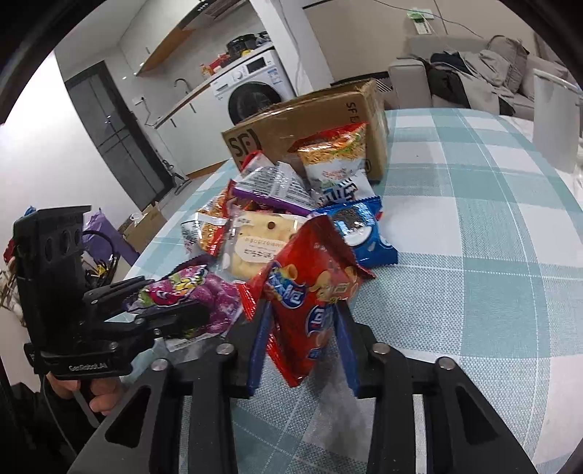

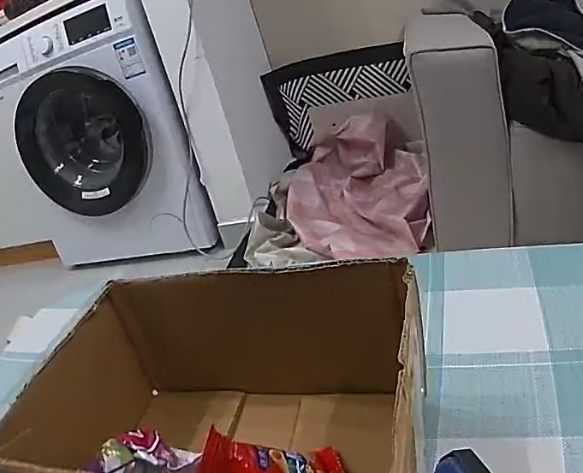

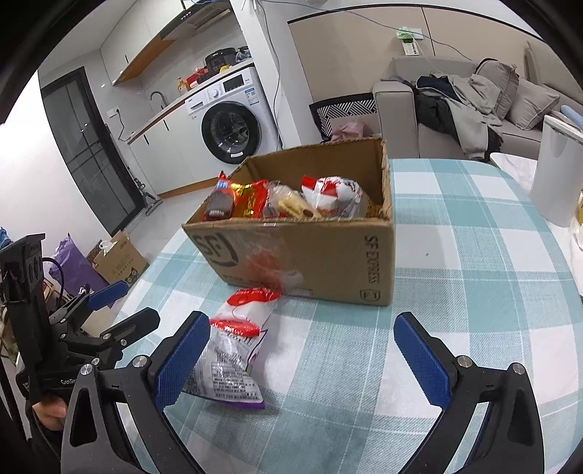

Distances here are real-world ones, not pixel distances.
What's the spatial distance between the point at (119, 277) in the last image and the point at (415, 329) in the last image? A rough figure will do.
1.77 m.
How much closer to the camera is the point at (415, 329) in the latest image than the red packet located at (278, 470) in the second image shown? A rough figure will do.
0.15 m.
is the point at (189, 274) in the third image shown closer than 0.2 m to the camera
No.
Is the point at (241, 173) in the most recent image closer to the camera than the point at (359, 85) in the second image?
Yes.
